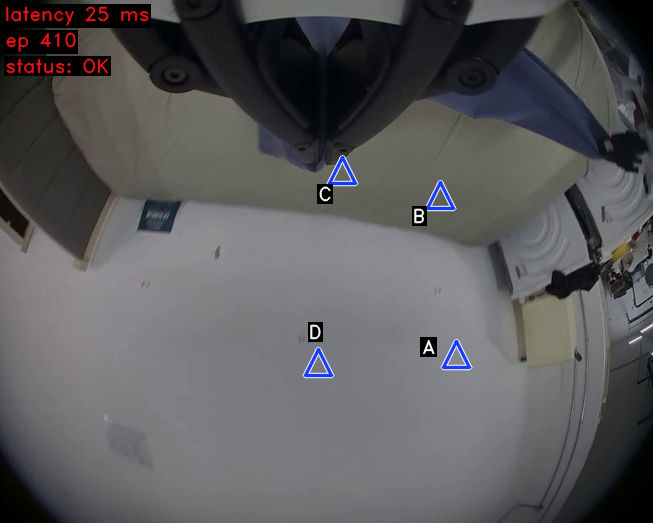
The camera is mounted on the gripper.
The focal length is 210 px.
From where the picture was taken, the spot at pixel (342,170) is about 59.1 centimetres away.
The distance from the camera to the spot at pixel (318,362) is 67.0 centimetres.
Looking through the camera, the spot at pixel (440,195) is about 68.4 centimetres away.
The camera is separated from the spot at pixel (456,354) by 83.9 centimetres.
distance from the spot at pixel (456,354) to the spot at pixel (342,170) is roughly 96.5 centimetres
